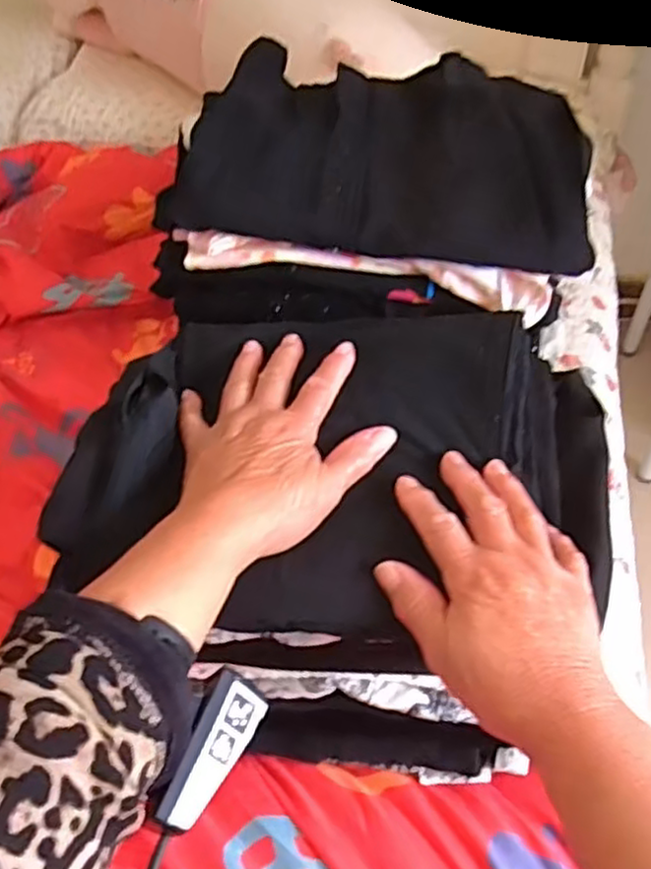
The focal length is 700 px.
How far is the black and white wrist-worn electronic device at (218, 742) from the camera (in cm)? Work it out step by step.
Edges: (247, 681), (172, 831)
Real size: about 7.5 cm
Apparent size = sqrt((247 - 172)^2 + (831 - 681)^2) = 168 px
Depth = focal length * real size / apparent size = 700 * 7.5 / 168 = 31.2 cm
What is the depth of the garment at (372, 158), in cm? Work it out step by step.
Edges: (155, 205), (594, 250)
Real size: about 36.8 cm
Apparent size = sqrt((594 - 155)^2 + (250 - 205)^2) = 441 px
Depth = focal length * real size / apparent size = 700 * 36.8 / 441 = 58.4 cm
